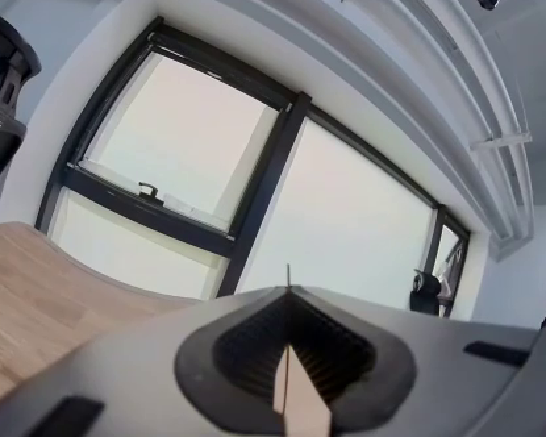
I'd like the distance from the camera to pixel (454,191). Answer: Pixel (454,191) sits about 115.1 cm away.
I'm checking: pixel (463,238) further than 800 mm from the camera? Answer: yes
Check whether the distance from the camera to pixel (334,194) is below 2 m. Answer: yes
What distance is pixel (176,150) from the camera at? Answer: About 81.5 cm.
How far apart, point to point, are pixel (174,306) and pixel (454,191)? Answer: Somewhere around 179.4 cm.
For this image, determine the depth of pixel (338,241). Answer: It's about 115.5 cm away.
